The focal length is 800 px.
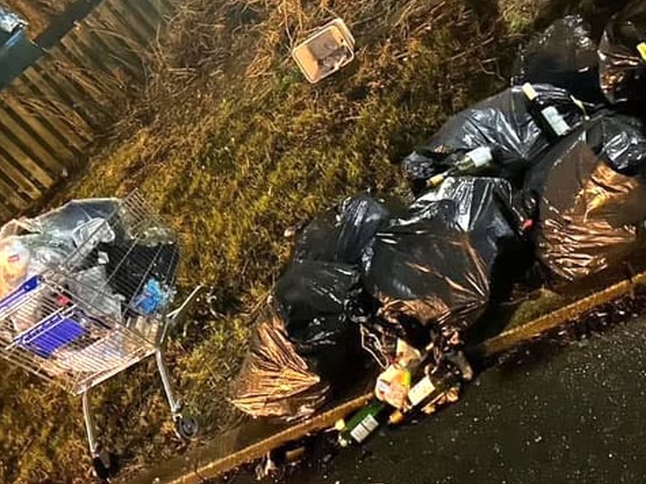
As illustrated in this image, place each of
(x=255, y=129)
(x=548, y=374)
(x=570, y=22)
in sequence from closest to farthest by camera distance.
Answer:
(x=548, y=374) < (x=570, y=22) < (x=255, y=129)

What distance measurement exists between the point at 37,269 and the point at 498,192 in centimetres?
218

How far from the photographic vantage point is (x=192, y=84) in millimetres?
7379

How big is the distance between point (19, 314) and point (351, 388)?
5.27ft

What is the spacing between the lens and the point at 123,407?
4.98m

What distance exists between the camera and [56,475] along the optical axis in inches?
197

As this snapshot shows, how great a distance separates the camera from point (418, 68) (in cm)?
497

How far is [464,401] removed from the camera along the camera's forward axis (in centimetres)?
354

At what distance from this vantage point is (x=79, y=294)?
386 centimetres

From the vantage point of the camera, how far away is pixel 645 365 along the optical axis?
3.12 m

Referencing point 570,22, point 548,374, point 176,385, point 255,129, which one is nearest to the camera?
point 548,374

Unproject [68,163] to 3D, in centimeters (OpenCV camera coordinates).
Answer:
(-273, -84, 853)

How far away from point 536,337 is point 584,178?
745 mm

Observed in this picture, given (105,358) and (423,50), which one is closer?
(105,358)

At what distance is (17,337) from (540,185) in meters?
2.48

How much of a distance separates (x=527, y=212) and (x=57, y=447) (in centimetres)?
336

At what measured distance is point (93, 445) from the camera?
14.5 feet

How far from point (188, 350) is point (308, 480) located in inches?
52.9

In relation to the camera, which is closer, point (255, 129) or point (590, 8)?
point (590, 8)

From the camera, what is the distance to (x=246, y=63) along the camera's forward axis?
6.74 metres

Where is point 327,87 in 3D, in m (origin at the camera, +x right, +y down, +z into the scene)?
(0.03, -1.07, 5.53)

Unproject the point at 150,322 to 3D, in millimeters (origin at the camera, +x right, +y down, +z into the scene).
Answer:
(-907, 424, 4219)
